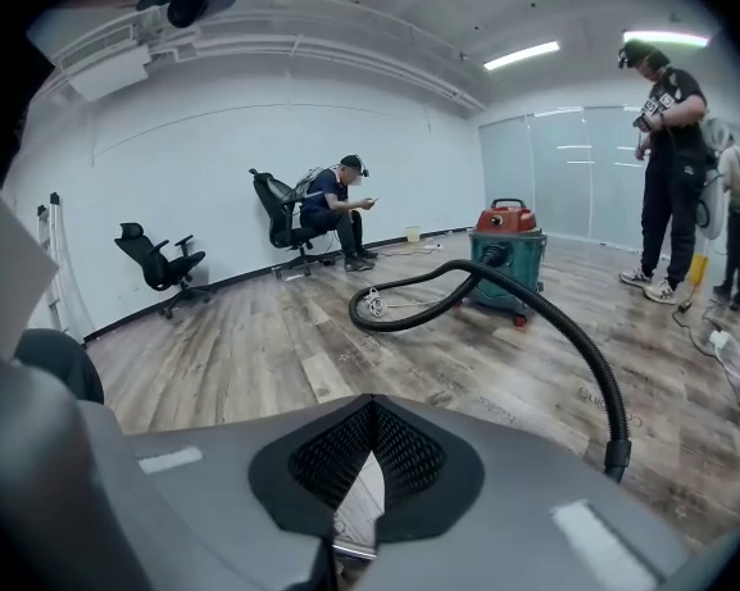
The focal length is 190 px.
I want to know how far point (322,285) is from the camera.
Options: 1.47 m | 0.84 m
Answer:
1.47 m
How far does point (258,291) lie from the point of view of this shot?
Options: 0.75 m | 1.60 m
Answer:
1.60 m
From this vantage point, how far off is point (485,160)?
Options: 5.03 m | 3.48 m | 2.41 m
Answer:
3.48 m
